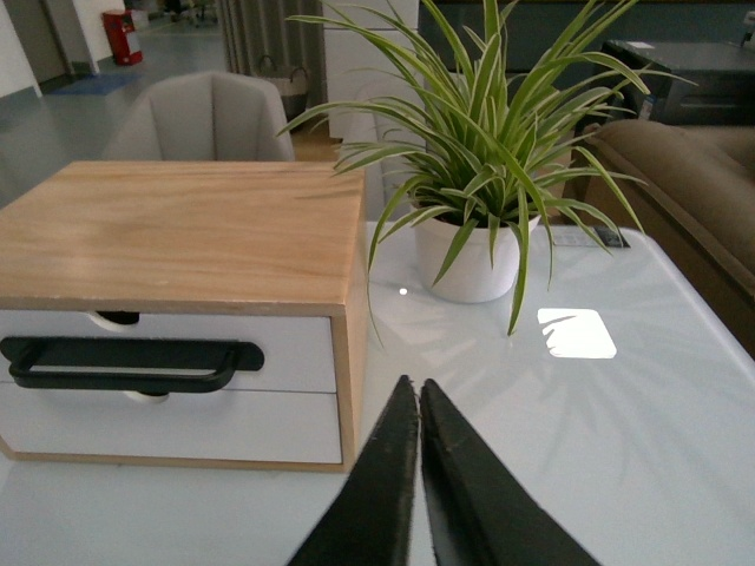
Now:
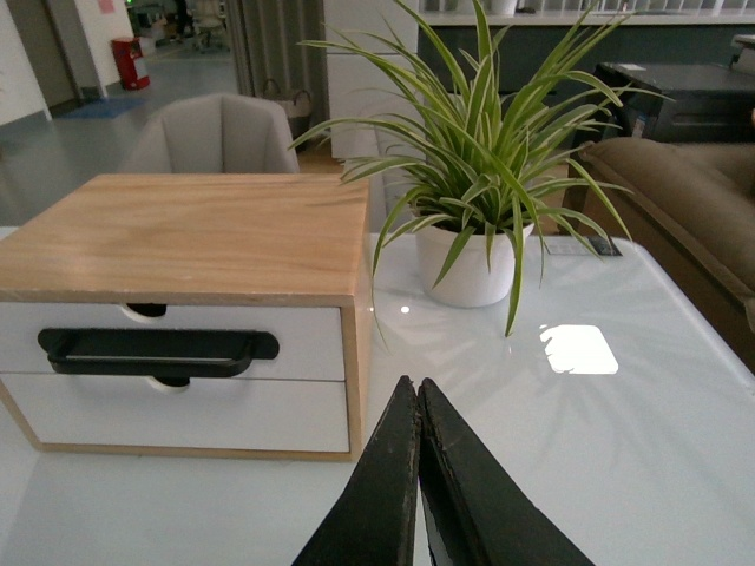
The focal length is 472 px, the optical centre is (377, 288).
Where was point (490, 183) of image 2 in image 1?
[494, 173]
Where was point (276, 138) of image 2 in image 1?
[269, 120]
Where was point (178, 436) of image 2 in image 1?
[159, 447]
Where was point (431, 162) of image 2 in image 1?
[431, 148]
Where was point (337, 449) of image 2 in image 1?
[329, 461]
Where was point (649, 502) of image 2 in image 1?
[659, 519]
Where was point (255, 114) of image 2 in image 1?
[247, 94]
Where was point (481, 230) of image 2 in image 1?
[485, 223]
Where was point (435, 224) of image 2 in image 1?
[436, 217]
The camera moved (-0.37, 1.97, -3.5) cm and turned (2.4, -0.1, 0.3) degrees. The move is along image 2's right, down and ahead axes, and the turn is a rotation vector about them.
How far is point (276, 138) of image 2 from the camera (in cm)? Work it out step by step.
In image 1: (269, 120)
Lens distortion: small
Without the rotation = (269, 120) rotated by (-2.4, 0.1, -0.3) degrees = (271, 143)
Parallax in x = 271 − 276 = -5 px, too small to triangulate
Depth by eye ≈ 119.6 cm
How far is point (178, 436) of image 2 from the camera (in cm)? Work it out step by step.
In image 1: (159, 447)
Lens distortion: small
Without the rotation = (159, 447) rotated by (-2.4, 0.1, -0.3) degrees = (158, 470)
Parallax in y = 470 − 436 = 34 px
Pixels from centre = 470 − 288 = 182 px
Depth = (focal length × move down − pixels from centre × move ahead) / parallax = (472 × 1.97 − 182 × (-3.5)) / 34 = (929.84 − (-637)) / 34 = 1566.84 / 34 = 46.1 cm
